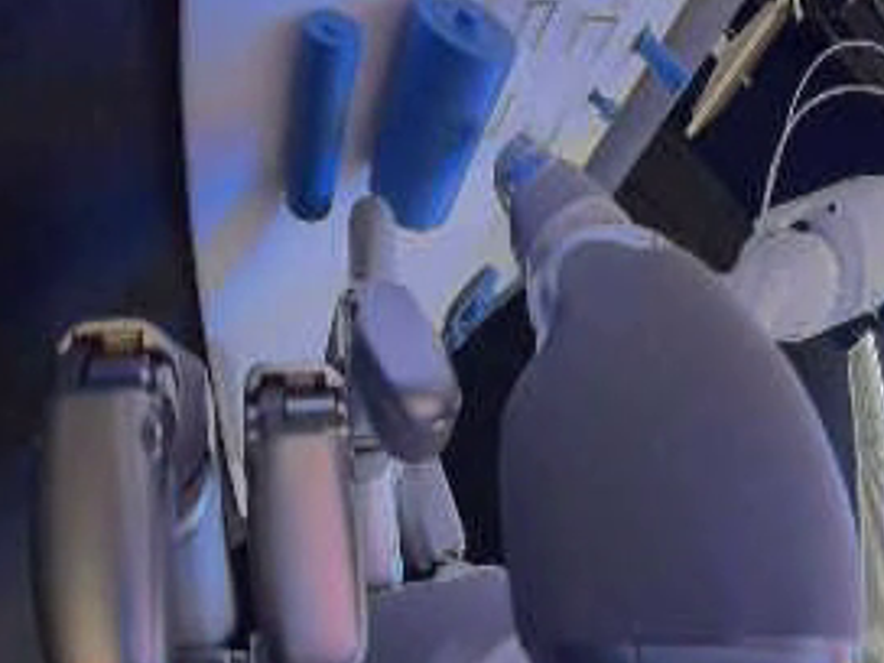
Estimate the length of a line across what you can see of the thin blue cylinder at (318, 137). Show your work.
Real size ≈ 4.9 cm
Edges: (310, 222), (330, 12)
Size in pixels = √((330 − 310)² + (222 − 12)²) = 211 px
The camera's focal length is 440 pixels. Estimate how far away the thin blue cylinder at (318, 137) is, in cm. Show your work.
Distance = focal length × real size / size in pixels = 440 × 4.9 / 211 = 10.2 cm
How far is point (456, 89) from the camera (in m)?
0.111
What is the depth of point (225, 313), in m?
0.142
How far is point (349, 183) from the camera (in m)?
0.153
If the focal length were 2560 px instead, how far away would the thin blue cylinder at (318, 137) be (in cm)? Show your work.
Distance = focal length × real size / size in pixels = 2560 × 4.9 / 211 = 59.5 cm
